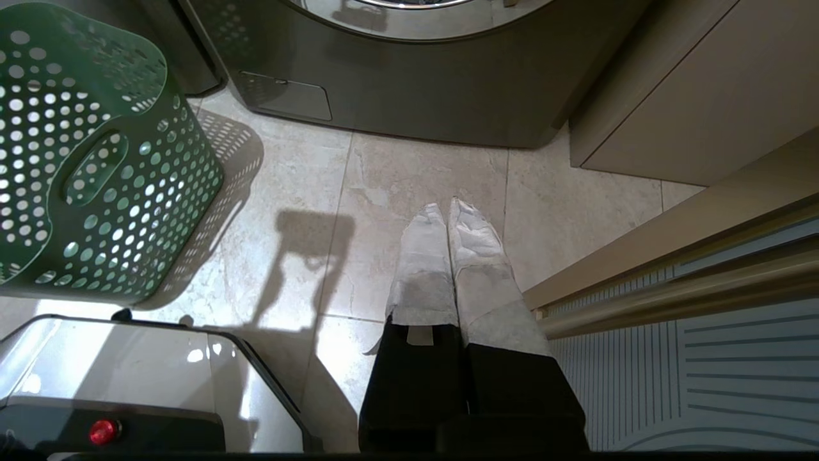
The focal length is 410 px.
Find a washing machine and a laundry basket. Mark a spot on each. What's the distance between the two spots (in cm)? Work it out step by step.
Washing machine: at (453, 71), depth: about 63.9 cm
Laundry basket: at (112, 175), depth: about 51.2 cm
Offset in the image plane: about 47.3 cm
Depth offset = 63.9 - 51.2 = 12.7 cm
Total distance = sqrt(offset in the image plane^2 + depth offset^2) = sqrt(47.3^2 + 12.7^2) = 49.0 cm
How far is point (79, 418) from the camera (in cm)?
46.9
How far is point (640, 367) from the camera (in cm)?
38.7
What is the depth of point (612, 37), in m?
0.555
